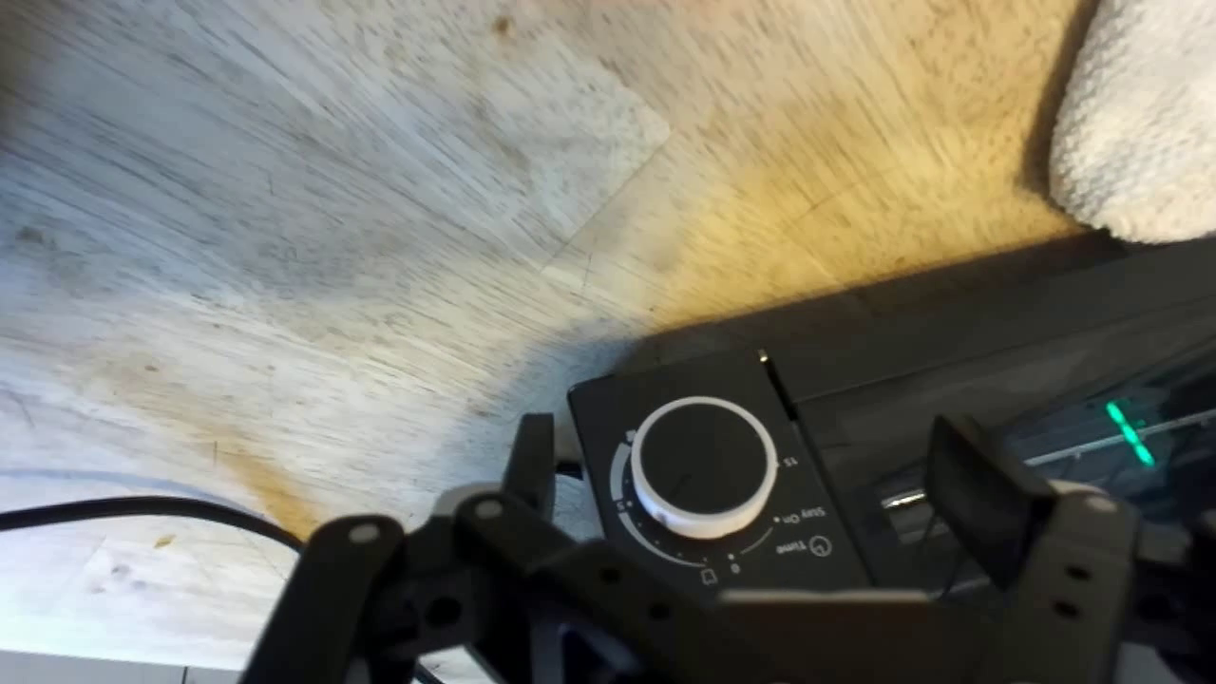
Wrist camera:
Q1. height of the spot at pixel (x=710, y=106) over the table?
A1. 0.0 cm

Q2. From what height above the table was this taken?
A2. 19.0 cm

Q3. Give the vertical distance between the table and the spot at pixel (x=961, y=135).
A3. 0.0 cm

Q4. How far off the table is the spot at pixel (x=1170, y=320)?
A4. 5.7 cm

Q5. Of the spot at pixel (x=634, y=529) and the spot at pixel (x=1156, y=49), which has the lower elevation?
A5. The spot at pixel (x=1156, y=49)

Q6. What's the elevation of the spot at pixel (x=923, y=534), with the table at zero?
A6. 10.1 cm

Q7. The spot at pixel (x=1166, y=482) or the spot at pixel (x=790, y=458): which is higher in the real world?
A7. The spot at pixel (x=1166, y=482)

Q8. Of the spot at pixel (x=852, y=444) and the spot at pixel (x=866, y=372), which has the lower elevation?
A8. The spot at pixel (x=866, y=372)

